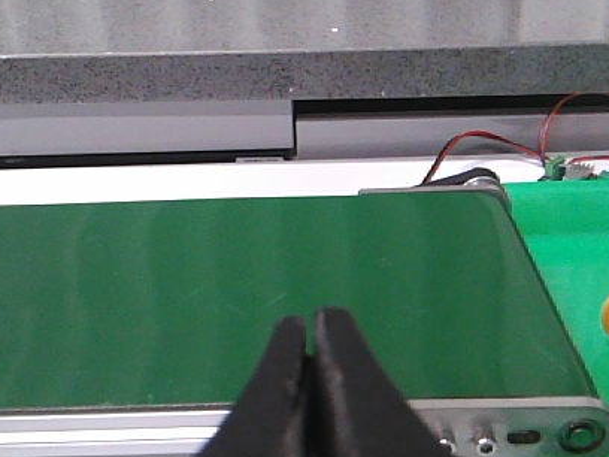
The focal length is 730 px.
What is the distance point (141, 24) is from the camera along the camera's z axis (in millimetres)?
587

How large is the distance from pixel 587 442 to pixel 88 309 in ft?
0.66

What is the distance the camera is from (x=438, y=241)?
352 mm

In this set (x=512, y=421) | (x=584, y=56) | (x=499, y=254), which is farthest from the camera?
(x=584, y=56)

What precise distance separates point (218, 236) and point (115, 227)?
0.05 metres

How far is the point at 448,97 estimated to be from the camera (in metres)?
0.57

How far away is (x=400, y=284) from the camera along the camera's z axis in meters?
0.32

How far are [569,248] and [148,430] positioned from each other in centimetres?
29.6

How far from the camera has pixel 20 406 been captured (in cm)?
27.1

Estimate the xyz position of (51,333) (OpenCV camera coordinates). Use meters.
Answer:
(-0.103, 0.042, 0.304)

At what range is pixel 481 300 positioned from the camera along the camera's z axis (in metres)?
0.31

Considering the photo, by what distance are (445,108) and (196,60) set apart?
196mm

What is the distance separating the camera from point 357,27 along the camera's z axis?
1.862ft

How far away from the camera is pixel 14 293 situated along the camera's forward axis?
328 millimetres

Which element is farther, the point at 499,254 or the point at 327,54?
the point at 327,54

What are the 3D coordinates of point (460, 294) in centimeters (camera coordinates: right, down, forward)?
(6.6, 2.8, 31.6)

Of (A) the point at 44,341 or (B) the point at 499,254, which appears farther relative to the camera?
(B) the point at 499,254

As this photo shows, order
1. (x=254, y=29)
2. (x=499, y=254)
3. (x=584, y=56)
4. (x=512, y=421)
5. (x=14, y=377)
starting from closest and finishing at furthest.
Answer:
(x=512, y=421), (x=14, y=377), (x=499, y=254), (x=584, y=56), (x=254, y=29)

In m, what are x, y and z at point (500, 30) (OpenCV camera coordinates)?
(0.149, -0.150, 0.550)

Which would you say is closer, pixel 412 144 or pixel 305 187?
pixel 305 187

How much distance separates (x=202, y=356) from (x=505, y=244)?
0.504 ft

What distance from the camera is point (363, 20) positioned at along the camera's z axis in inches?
22.97

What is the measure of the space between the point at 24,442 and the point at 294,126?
1.160ft
